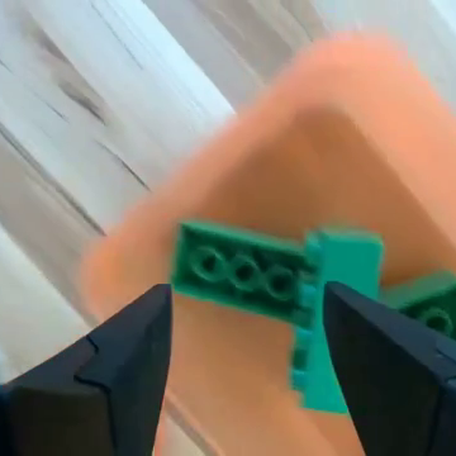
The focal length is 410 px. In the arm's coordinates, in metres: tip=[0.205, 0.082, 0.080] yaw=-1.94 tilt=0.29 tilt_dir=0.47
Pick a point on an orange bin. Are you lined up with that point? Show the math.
Orange bin: at (395, 165)
Going straight down, the gripper lands at: (270, 250)
Error right in the picture ≈ 0.052 m
Error up in the picture ≈ 0.034 m
Picture right, in the arm's axes = (cos(yaw), sin(yaw)) = (cos(-1.94), sin(-1.94)) = (-0.361, -0.933)
Picture up, in the arm's axes = (-sin(yaw), cos(yaw)) = (0.933, -0.361)
Move = error right × picture right + error up × picture up = 0.052 × (-0.361, -0.933) + 0.034 × (0.933, -0.361) = (0.013, -0.061) m
Goal = tip + move = (0.205, 0.082) + (0.013, -0.061) = (0.218, 0.021) m
Distance to move = √(0.013² + (-0.061)²) = 0.062 m
Lined up (within 0.02 m)? 0.062 ≥ 0.02, so no
